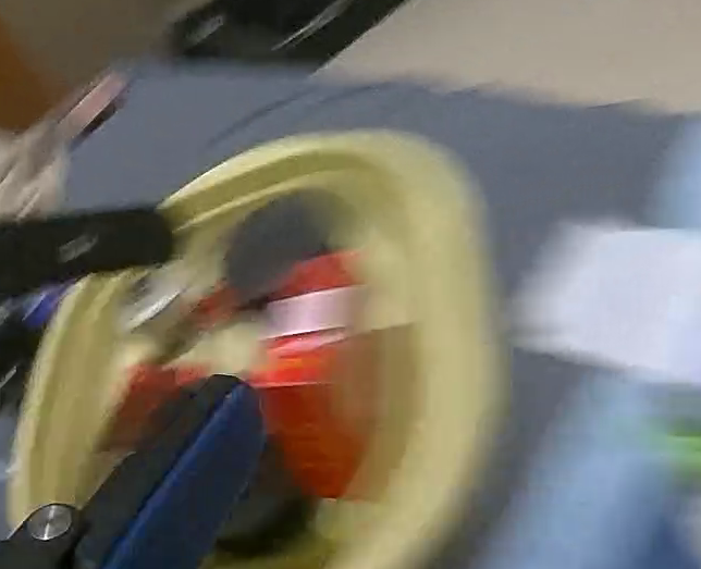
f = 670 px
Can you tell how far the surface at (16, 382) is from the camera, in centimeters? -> 42.2 centimeters or so.
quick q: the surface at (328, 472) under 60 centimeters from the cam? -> Yep
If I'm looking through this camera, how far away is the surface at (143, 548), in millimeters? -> Roughly 82 millimeters from the viewpoint.
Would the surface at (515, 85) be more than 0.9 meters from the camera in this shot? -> Yep
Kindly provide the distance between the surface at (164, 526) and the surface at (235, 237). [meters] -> About 0.297 meters, straight-line.
